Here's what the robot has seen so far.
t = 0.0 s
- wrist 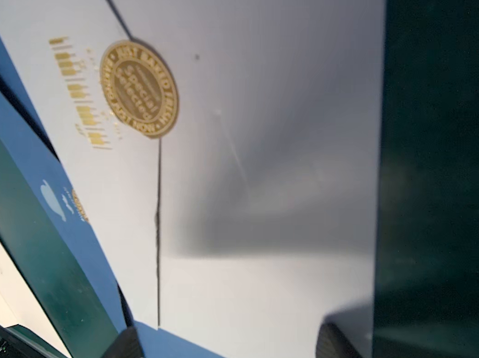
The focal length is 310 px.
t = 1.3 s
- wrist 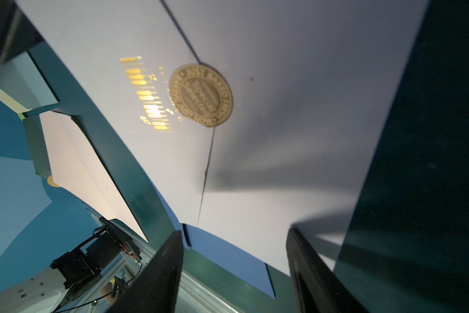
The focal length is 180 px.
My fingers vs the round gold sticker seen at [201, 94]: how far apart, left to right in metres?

0.014 metres left

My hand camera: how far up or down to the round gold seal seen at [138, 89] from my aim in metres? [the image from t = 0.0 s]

0.069 metres up

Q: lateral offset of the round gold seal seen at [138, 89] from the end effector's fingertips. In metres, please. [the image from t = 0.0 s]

0.025 metres left

